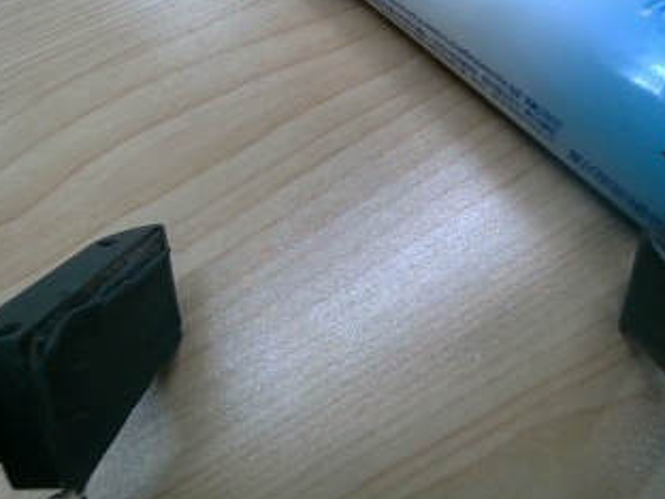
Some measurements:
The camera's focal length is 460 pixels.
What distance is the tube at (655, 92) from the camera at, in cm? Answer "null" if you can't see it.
8.0

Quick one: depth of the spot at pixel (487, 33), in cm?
9.9

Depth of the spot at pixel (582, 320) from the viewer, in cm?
9.8

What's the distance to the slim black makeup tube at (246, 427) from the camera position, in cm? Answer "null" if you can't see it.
null

